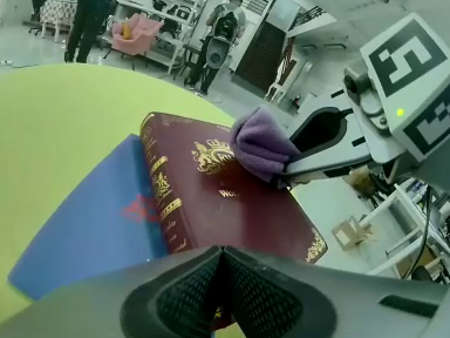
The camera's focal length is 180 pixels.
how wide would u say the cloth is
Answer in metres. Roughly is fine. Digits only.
0.06

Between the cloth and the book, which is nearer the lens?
book

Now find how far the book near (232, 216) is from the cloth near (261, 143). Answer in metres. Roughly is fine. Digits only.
0.08

